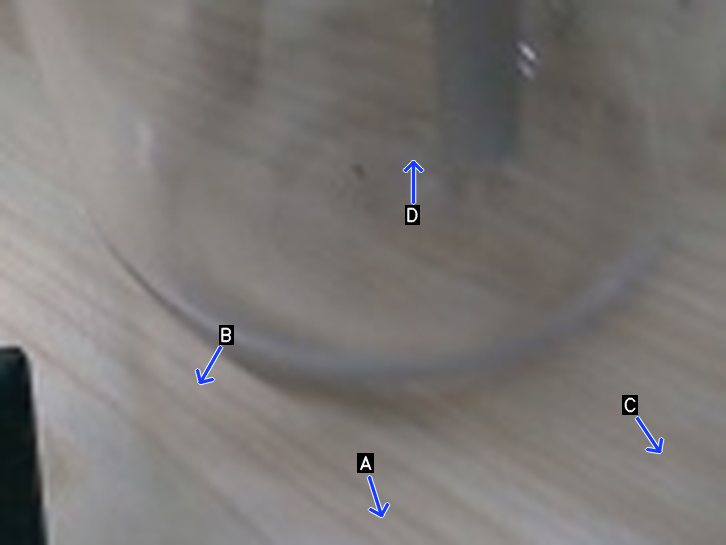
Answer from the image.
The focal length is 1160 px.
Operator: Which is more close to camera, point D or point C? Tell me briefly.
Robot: Point C is closest.
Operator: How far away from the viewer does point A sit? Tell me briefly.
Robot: 123 millimetres.
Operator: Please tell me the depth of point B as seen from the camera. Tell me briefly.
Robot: Roughly 135 millimetres.
